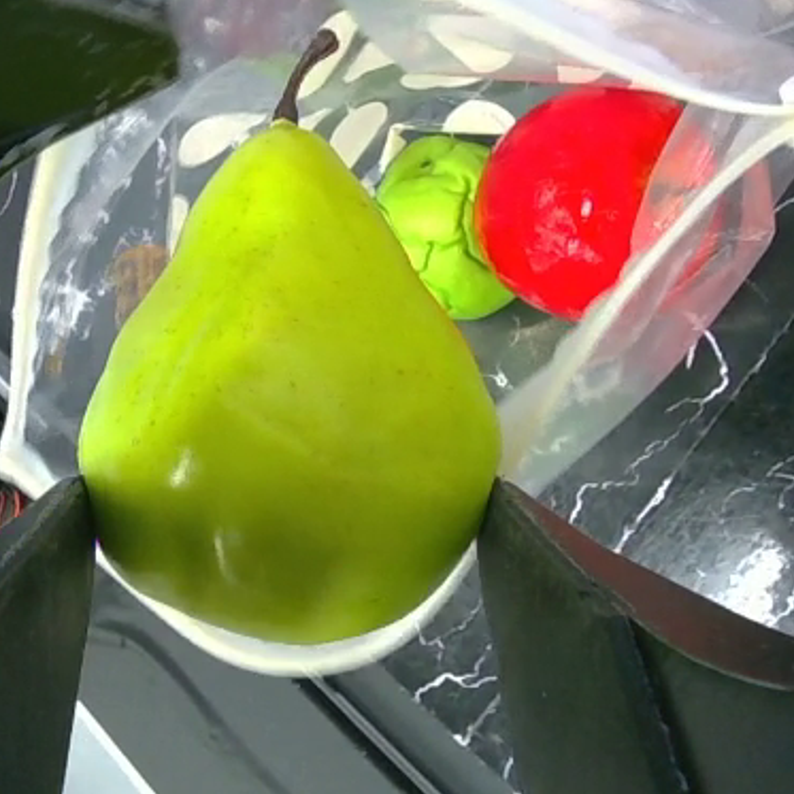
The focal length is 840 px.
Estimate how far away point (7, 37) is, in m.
0.125
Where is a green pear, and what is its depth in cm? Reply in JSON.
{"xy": [288, 439], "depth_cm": 12.1}
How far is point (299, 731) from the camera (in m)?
0.422
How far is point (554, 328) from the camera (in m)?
0.354
